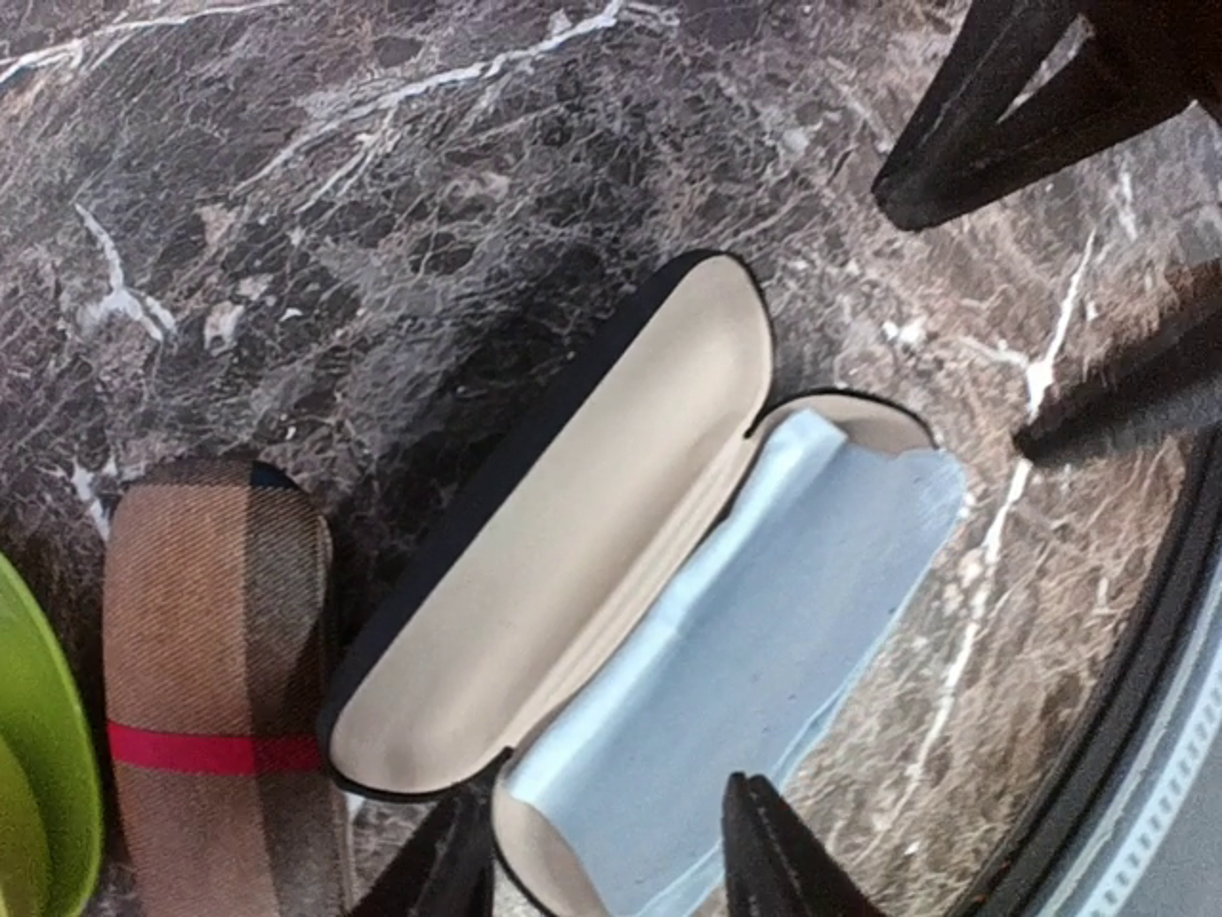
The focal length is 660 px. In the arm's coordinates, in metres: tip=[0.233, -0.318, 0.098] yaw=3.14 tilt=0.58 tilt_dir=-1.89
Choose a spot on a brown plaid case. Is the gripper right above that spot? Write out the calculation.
Brown plaid case: pixel (218, 558)
Going straight down, the gripper lands at: (551, 702)
Error right in the image: about -0.080 m
Error up in the image: about 0.038 m
Image right, in the arm's axes = (cos(yaw), sin(yaw)) = (cos(3.14), sin(3.14)) = (-1.000, 0.002)
Image up, in the arm's axes = (-sin(yaw), cos(yaw)) = (-0.002, -1.000)
Move = error right * image right + error up * image up = -0.080 * (-1.000, 0.002) + 0.038 * (-0.002, -1.000) = (0.080, -0.038) m
New position = tip + move = (0.233, -0.318) + (0.080, -0.038) = (0.313, -0.356) m
Distance to move = sqrt(0.080^2 + (-0.038)^2) = 0.089 m
Lined up (within 0.02 m)? 0.089 >= 0.02, so no
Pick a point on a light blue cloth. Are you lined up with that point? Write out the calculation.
Light blue cloth: pixel (732, 679)
Going straight down, the gripper lands at: (551, 702)
Error right in the image: about 0.043 m
Error up in the image: about 0.007 m
Image right, in the arm's axes = (cos(yaw), sin(yaw)) = (cos(3.14), sin(3.14)) = (-1.000, 0.002)
Image up, in the arm's axes = (-sin(yaw), cos(yaw)) = (-0.002, -1.000)
Move = error right * image right + error up * image up = 0.043 * (-1.000, 0.002) + 0.007 * (-0.002, -1.000) = (-0.043, -0.007) m
New position = tip + move = (0.233, -0.318) + (-0.043, -0.007) = (0.190, -0.325) m
Distance to move = sqrt((-0.043)^2 + (-0.007)^2) = 0.044 m
Lined up (within 0.02 m)? 0.044 >= 0.02, so no
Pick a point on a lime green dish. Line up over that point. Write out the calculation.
Lime green dish: pixel (69, 768)
Going straight down, the gripper lands at: (551, 702)
Error right in the image: about -0.148 m
Error up in the image: about -0.028 m
Image right, in the arm's axes = (cos(yaw), sin(yaw)) = (cos(3.14), sin(3.14)) = (-1.000, 0.002)
Image up, in the arm's axes = (-sin(yaw), cos(yaw)) = (-0.002, -1.000)
Move = error right * image right + error up * image up = -0.148 * (-1.000, 0.002) + (-0.028) * (-0.002, -1.000) = (0.148, 0.028) m
New position = tip + move = (0.233, -0.318) + (0.148, 0.028) = (0.381, -0.290) m
Distance to move = sqrt(0.148^2 + 0.028^2) = 0.151 m
Lined up before the move (within 0.02 m)? 0.151 >= 0.02, so no
